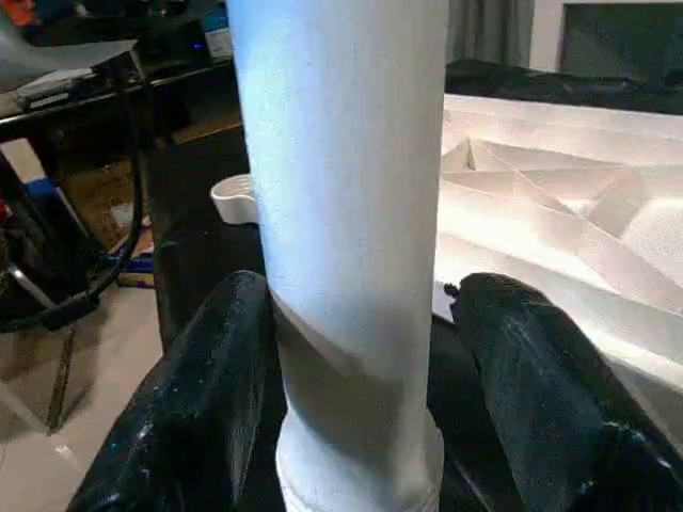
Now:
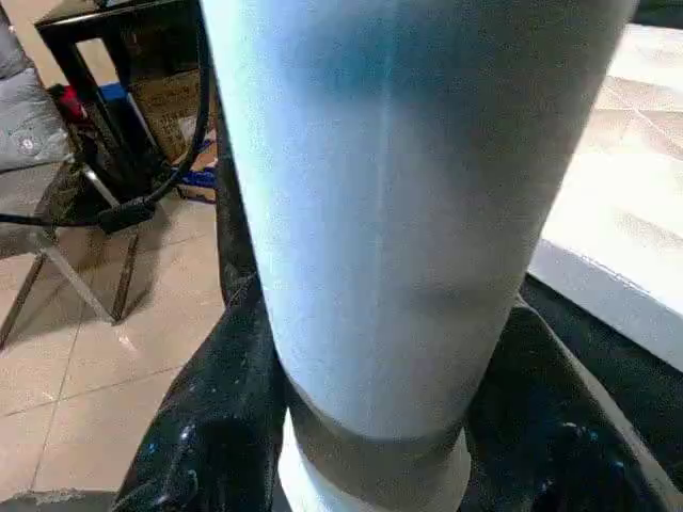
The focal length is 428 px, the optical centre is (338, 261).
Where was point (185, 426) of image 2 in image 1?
on the gripper
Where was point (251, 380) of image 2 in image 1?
on the gripper
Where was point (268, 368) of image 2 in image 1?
on the gripper
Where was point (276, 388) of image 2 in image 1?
on the gripper
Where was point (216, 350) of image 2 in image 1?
on the gripper
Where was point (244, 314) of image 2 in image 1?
on the gripper
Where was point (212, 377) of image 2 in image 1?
on the gripper
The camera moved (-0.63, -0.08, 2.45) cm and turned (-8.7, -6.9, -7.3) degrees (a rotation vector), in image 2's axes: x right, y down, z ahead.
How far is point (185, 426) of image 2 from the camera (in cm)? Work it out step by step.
Same point in image 1: it moves with the camera, so can't triangulate
Depth ≈ 5.4 cm
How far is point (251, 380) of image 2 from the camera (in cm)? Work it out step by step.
Same point in image 1: it moves with the camera, so can't triangulate
Depth ≈ 6.3 cm
